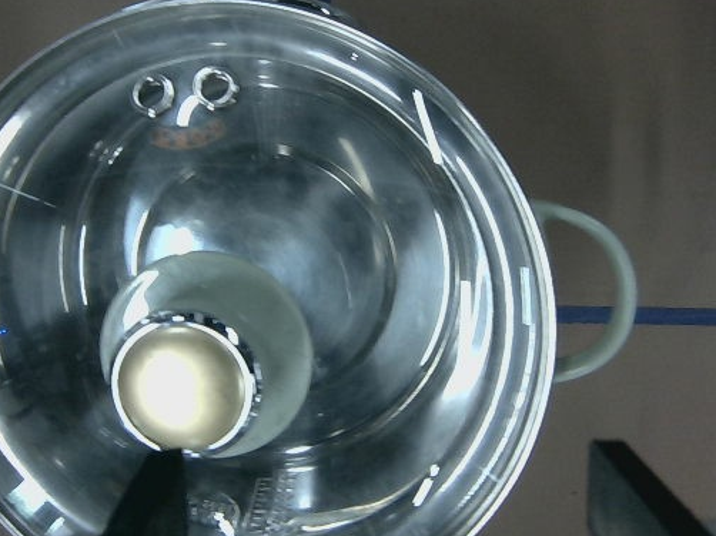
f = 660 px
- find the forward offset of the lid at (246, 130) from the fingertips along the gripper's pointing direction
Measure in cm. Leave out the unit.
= 17.2
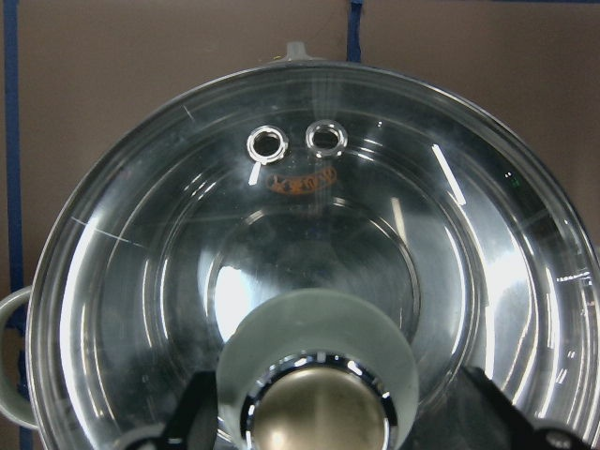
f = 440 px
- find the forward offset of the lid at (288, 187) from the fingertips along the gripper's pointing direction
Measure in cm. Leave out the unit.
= 10.1
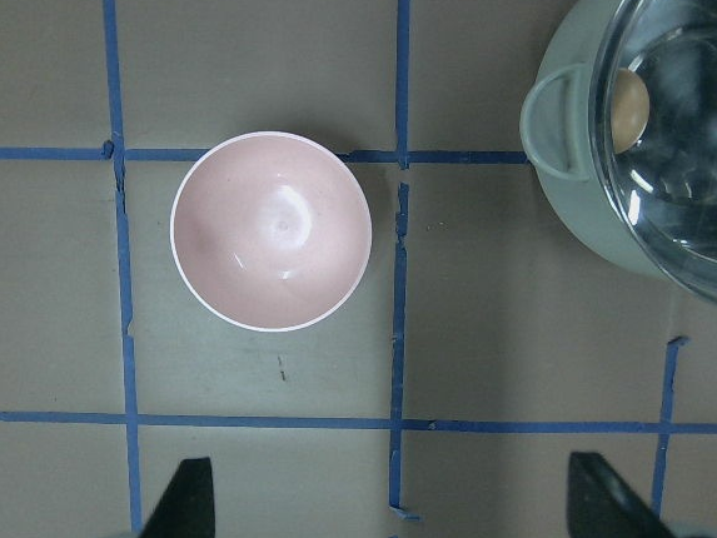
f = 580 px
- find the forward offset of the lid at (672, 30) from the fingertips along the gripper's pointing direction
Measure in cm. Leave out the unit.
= 28.0
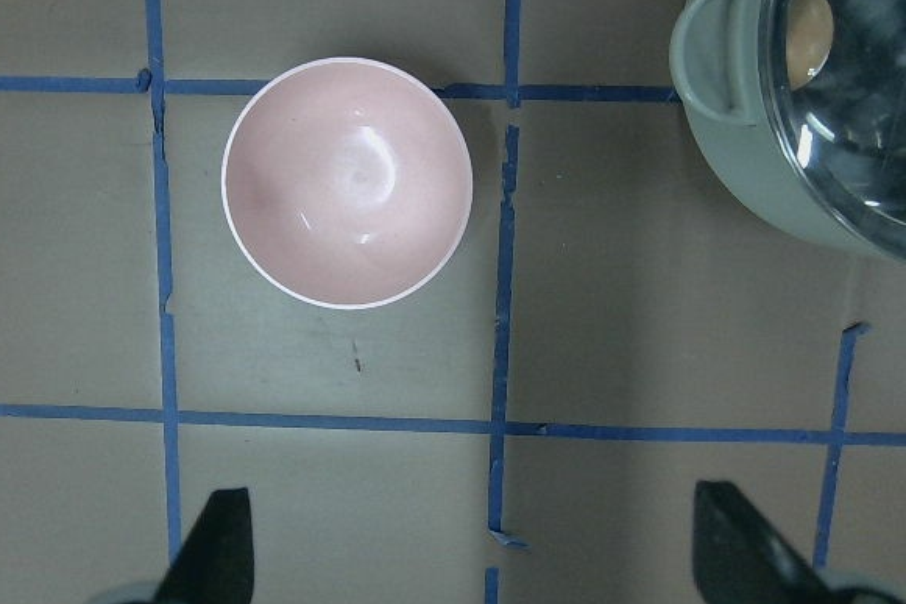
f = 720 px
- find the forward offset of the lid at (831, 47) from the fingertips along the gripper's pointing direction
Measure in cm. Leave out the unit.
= 28.4
